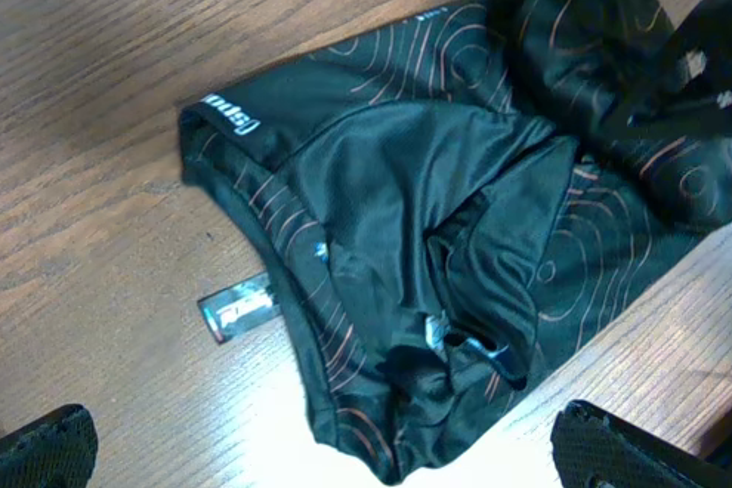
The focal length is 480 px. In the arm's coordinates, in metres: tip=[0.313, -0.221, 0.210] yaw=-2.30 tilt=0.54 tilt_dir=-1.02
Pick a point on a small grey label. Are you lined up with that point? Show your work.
Small grey label: at (237, 311)
Where the gripper would land: (266, 329)
Offset right in the image ~ -0.018 m
Offset up in the image ~ 0.012 m
Image right, in the arm's axes = (cos(yaw), sin(yaw)) = (cos(-2.30), sin(-2.30)) = (-0.666, -0.746)
Image up, in the arm's axes = (-sin(yaw), cos(yaw)) = (0.746, -0.666)
Move = offset right * image right + offset up * image up = -0.018 * (-0.666, -0.746) + 0.012 * (0.746, -0.666) = (0.021, 0.005) m
New position = tip + move = (0.313, -0.221) + (0.021, 0.005) = (0.334, -0.216) m
Length of the move = sqrt(0.021**2 + 0.005**2) = 0.022 m
Lined up (within 0.02 m)? 0.022 >= 0.02, so no
